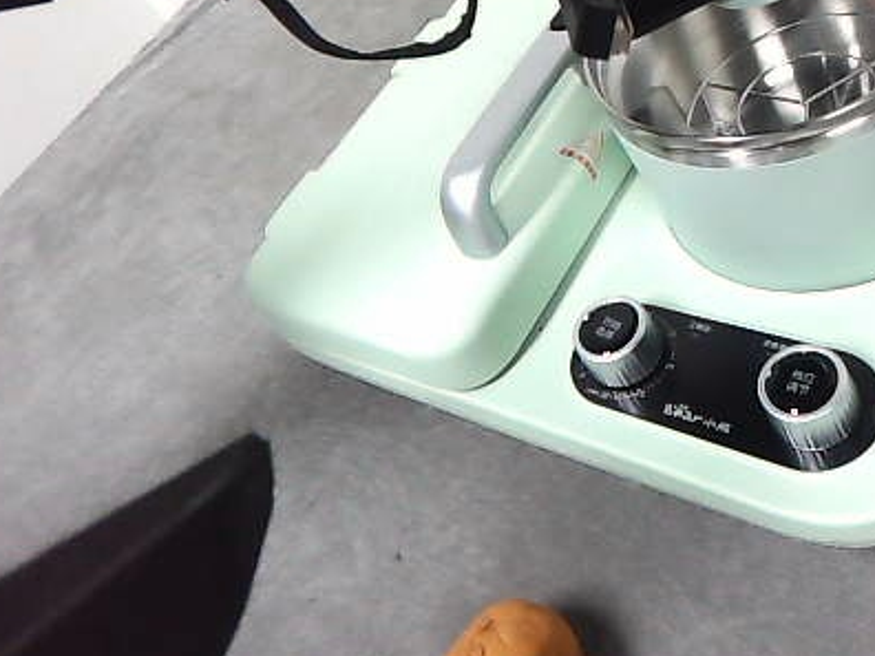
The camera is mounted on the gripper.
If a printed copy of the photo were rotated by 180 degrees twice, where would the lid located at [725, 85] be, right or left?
right
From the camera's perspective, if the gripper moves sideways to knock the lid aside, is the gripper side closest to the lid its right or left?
right
